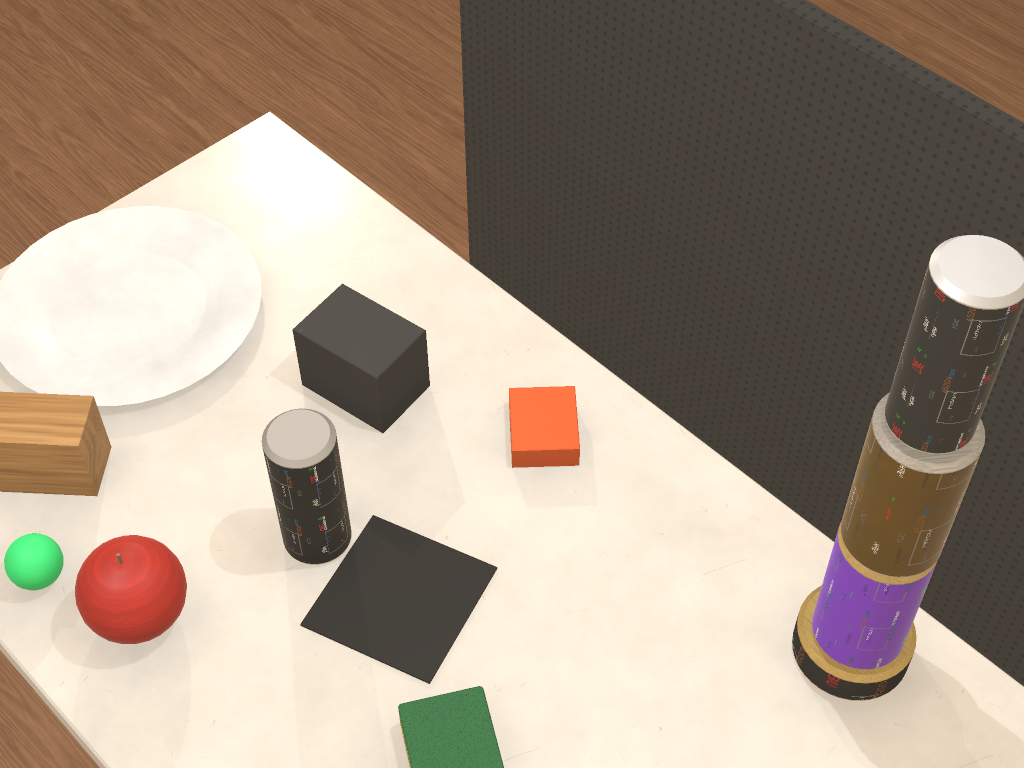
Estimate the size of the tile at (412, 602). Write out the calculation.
Actual span ≈ 10.8 cm
Opposite edges: (337, 568), (463, 625)
Span in pixels = √((463 − 337)² + (625 − 568)²) = 138 px
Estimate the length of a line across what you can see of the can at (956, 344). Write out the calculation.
Actual span ≈ 5.2 cm
Opposite edges: (908, 330), (1003, 358)
Span in pixels = √((1003 − 908)² + (358 − 330)²) = 99 px
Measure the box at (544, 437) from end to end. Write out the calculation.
Actual span ≈ 6.8 cm
Opposite edges: (543, 387), (545, 466)
Span in pixels = √((545 − 543)² + (466 − 387)²) = 79 px
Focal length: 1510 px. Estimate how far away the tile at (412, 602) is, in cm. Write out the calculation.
Distance from the camera = focal length × actual span ÷ span in pixels = 1510 × 10.8 ÷ 138 = 118.2 cm
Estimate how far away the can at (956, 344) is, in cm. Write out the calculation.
Distance from the camera = focal length × actual span ÷ span in pixels = 1510 × 5.2 ÷ 99 = 79.3 cm
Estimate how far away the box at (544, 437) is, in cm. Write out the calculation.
Distance from the camera = focal length × actual span ÷ span in pixels = 1510 × 6.8 ÷ 79 = 130.0 cm
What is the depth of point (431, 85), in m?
2.654
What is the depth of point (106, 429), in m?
1.245
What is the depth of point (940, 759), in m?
1.058
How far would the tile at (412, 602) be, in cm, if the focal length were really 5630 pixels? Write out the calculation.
Distance from the camera = focal length × actual span ÷ span in pixels = 5630 × 10.8 ÷ 138 = 440.6 cm
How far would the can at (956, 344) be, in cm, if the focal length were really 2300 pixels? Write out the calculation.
Distance from the camera = focal length × actual span ÷ span in pixels = 2300 × 5.2 ÷ 99 = 120.8 cm
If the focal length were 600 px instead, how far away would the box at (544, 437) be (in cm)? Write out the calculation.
Distance from the camera = focal length × actual span ÷ span in pixels = 600 × 6.8 ÷ 79 = 51.6 cm
